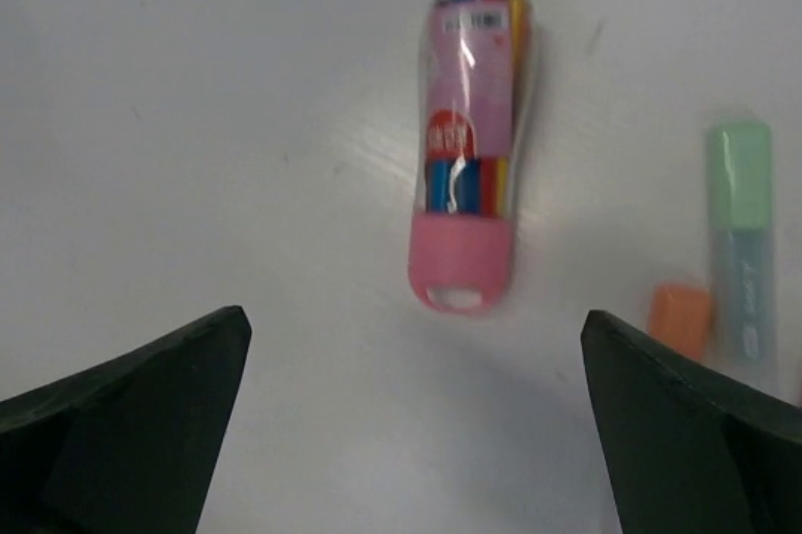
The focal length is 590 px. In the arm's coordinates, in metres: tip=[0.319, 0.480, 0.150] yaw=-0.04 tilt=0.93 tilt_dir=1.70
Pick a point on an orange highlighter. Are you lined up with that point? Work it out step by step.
Orange highlighter: pixel (680, 319)
Spot straight below the gripper: (477, 303)
Offset right in the image ≈ 0.083 m
Offset up in the image ≈ -0.006 m
Image right, in the arm's axes = (cos(yaw), sin(yaw)) = (cos(-0.04), sin(-0.04)) = (0.999, -0.040)
Image up, in the arm's axes = (-sin(yaw), cos(yaw)) = (0.040, 0.999)
Move = offset right * image right + offset up * image up = 0.083 * (0.999, -0.040) + (-0.006) * (0.040, 0.999) = (0.083, -0.009) m
New position = tip + move = (0.319, 0.480) + (0.083, -0.009) = (0.402, 0.471) m
Length of the move = sqrt(0.083^2 + (-0.009)^2) = 0.083 m
Lined up (within 0.02 m)? 0.083 >= 0.02, so no
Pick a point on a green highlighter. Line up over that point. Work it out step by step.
Green highlighter: pixel (739, 147)
Spot straight below the gripper: (477, 303)
Offset right in the image ≈ 0.108 m
Offset up in the image ≈ 0.066 m
Image right, in the arm's axes = (cos(yaw), sin(yaw)) = (cos(-0.04), sin(-0.04)) = (0.999, -0.040)
Image up, in the arm's axes = (-sin(yaw), cos(yaw)) = (0.040, 0.999)
Move = offset right * image right + offset up * image up = 0.108 * (0.999, -0.040) + 0.066 * (0.040, 0.999) = (0.111, 0.062) m
New position = tip + move = (0.319, 0.480) + (0.111, 0.062) = (0.430, 0.542) m
Length of the move = sqrt(0.111^2 + 0.062^2) = 0.127 m
Lined up to begin with (within 0.02 m)? 0.127 >= 0.02, so no
